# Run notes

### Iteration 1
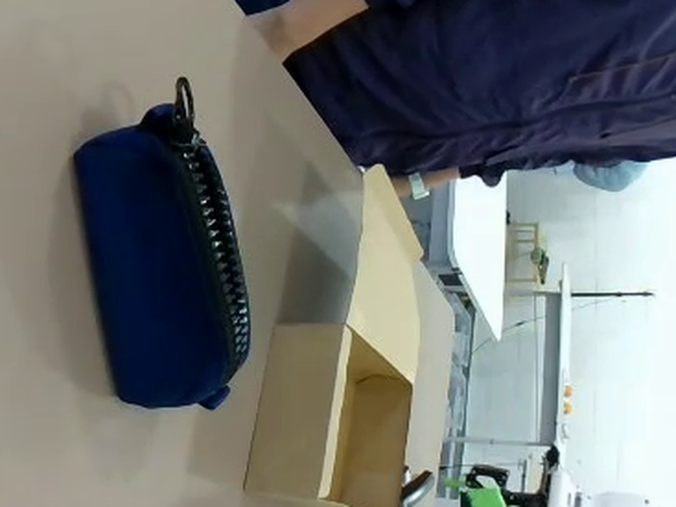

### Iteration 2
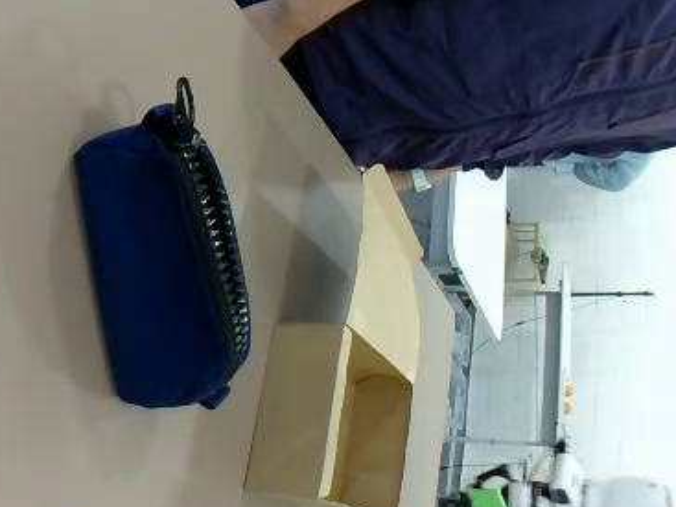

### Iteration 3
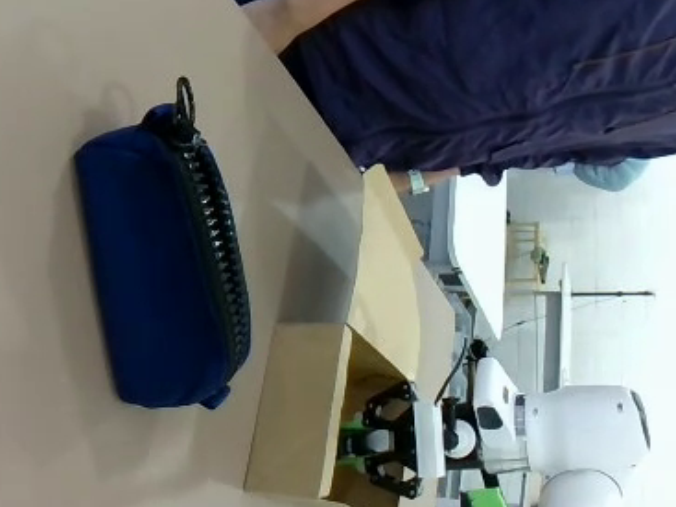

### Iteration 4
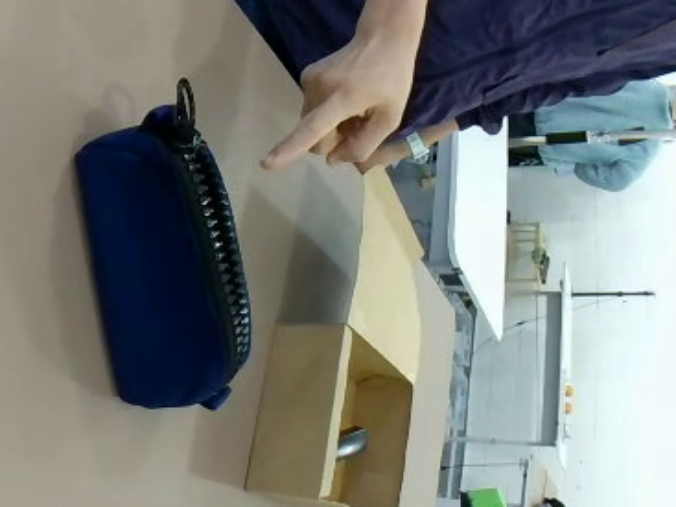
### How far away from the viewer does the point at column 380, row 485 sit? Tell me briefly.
Approximately 826mm.

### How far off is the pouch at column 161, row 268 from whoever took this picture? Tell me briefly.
Estimated at 454mm.

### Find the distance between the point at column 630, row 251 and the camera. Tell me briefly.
Approximately 4528mm.

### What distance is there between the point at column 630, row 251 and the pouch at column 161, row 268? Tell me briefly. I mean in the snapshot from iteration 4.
approx 4653mm

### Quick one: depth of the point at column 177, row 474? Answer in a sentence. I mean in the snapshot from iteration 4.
It's roughly 544mm from the lens.

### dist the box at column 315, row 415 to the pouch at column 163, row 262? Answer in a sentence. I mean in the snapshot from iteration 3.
They're about 266mm apart.

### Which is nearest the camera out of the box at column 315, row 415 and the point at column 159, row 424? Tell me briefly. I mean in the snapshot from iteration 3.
The point at column 159, row 424, it seems.

